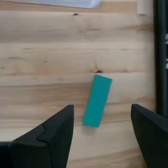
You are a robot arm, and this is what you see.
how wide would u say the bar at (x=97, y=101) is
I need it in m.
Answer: 0.025
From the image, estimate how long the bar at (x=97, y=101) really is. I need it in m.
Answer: 0.073
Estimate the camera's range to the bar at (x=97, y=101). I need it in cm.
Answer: 21.5
